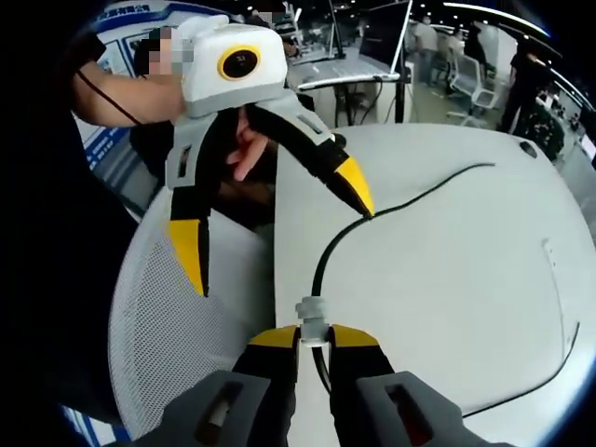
Operator: Estimate the distance from the camera to point (208, 327).
Robot: Looks like 225 millimeters.
Operator: From the camera's point of view, which is nearer: point (425, 139) or point (223, 86)?
Robot: Pretty sure it's point (223, 86).
Operator: Which is the far one, point (222, 320) or point (422, 359)?
Robot: Point (222, 320) is deeper.
Operator: How much distance separates the camera from point (371, 237)?
Robot: I'd say 288 millimeters.
Operator: How far is point (208, 361) from where the picture was taken?
Robot: Estimated at 200 millimeters.
